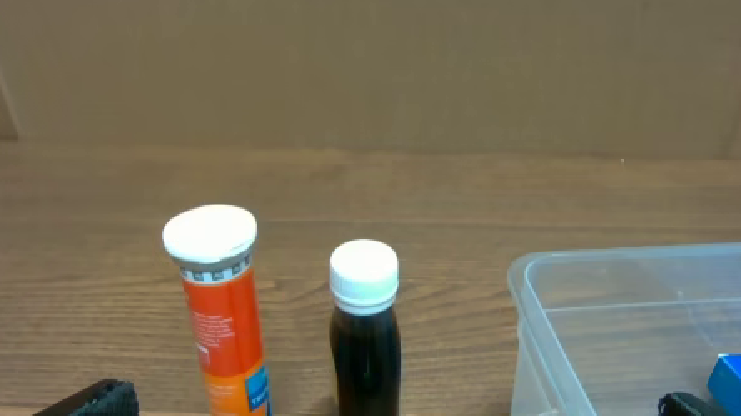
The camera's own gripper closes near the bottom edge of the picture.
The left/right gap between the gripper fingers and the orange bottle @ (209, 236) measures 7 centimeters left.
The approach depth from the fingertips to the orange bottle @ (209, 236) is about 10 centimeters.
